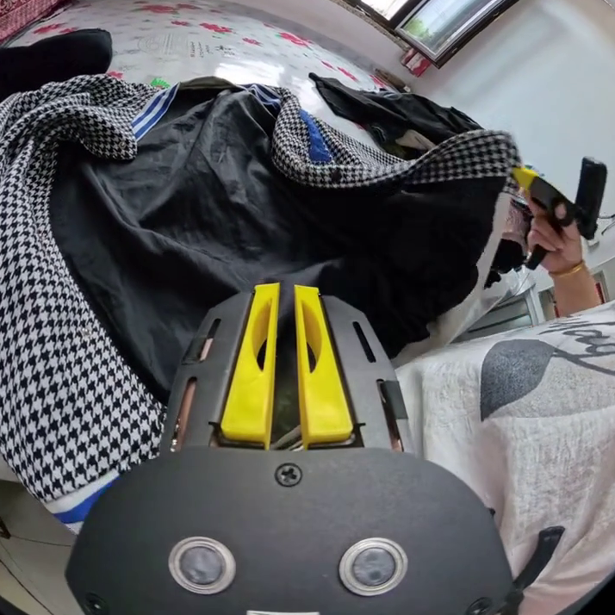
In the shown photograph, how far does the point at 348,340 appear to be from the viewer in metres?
0.092

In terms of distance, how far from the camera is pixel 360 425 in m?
0.067

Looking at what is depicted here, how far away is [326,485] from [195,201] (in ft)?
0.932

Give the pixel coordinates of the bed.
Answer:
(205, 34)

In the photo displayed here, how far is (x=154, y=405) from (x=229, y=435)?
0.165 meters

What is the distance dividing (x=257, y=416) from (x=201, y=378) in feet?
0.076

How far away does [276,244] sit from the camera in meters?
0.274

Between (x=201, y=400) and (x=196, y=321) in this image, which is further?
(x=196, y=321)

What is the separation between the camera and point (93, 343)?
0.160m

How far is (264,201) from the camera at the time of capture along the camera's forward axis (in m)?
0.278

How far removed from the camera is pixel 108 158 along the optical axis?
212mm

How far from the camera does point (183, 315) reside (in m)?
0.218

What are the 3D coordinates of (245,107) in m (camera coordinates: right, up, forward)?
(-0.093, 0.306, 0.285)

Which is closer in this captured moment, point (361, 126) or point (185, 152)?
point (185, 152)

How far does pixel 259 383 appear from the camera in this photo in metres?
0.075

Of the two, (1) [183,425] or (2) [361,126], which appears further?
(2) [361,126]

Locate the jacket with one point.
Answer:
(33,280)

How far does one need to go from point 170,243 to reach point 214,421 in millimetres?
210

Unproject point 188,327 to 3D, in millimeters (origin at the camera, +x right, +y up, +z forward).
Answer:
(-115, -21, 217)
